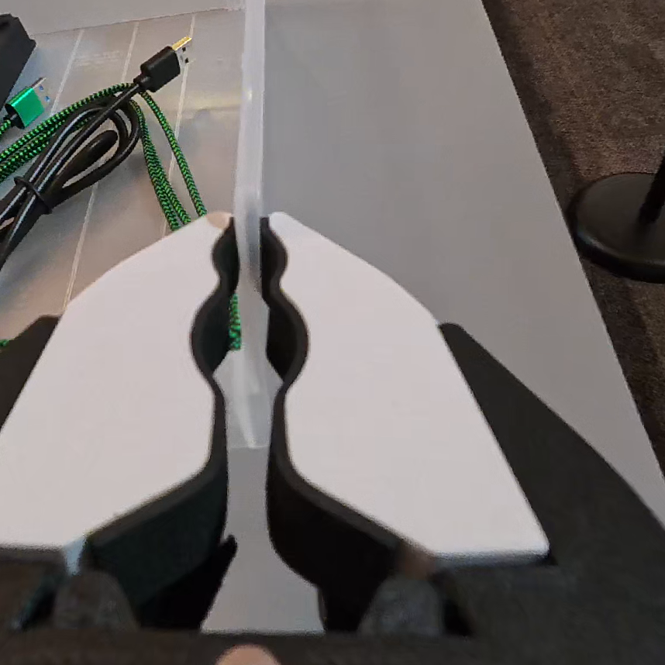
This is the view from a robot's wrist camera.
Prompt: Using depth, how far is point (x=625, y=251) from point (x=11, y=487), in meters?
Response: Best guess: 1.175 m.

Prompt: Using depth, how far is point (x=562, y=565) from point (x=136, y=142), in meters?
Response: Best guess: 0.245 m.

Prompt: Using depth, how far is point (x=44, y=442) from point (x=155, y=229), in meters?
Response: Best guess: 0.183 m.

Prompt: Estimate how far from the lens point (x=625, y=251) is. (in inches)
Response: About 43.9 in.

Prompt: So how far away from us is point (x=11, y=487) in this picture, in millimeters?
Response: Roughly 69 mm.

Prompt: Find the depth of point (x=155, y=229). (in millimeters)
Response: The depth is 243 mm.

